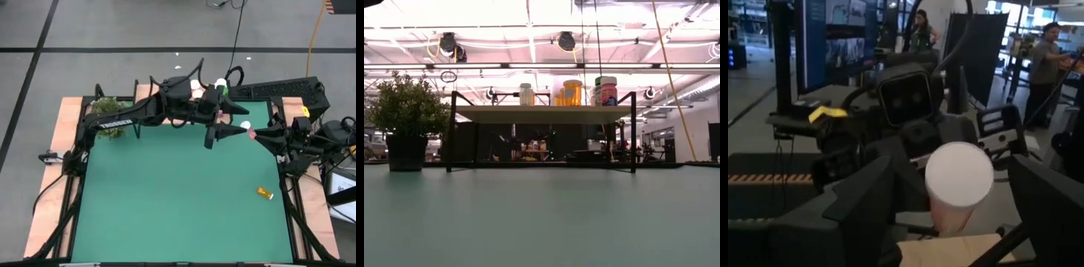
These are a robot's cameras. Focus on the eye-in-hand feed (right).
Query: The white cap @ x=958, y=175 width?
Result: 0.023m
